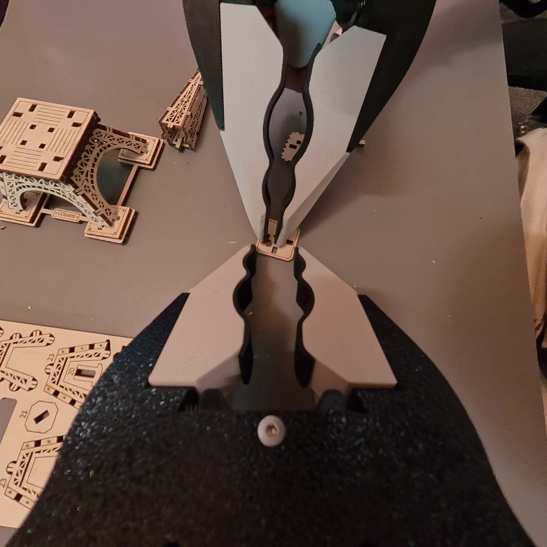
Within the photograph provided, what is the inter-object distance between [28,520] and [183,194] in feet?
0.52

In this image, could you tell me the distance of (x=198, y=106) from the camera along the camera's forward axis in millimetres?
169

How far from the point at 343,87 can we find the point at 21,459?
235 mm

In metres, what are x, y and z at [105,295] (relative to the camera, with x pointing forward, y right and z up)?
(0.143, -0.104, -0.014)

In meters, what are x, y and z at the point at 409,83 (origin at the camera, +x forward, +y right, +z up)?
(0.196, 0.116, 0.162)

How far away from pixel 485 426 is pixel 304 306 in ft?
0.43

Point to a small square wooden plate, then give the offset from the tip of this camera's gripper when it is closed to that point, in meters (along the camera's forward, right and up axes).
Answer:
[278,250], offset (-0.001, 0.003, 0.001)

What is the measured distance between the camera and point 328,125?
10.3 cm

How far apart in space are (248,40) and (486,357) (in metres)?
0.21

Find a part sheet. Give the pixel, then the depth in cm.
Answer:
(44, 385), 12.6 cm

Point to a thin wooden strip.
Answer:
(271,228)

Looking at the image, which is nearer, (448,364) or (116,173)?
(448,364)

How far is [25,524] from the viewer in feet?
0.13

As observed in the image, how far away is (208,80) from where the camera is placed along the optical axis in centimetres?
9.7

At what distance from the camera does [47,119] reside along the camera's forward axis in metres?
0.13

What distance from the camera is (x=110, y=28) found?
0.20 meters

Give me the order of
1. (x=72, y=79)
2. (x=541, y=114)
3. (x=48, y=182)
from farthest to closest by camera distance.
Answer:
(x=541, y=114) → (x=72, y=79) → (x=48, y=182)

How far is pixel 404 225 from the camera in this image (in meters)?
0.16

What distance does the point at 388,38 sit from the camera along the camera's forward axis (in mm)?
87

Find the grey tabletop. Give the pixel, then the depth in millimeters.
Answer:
(399, 266), 155 millimeters

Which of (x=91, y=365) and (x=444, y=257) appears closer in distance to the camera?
(x=91, y=365)
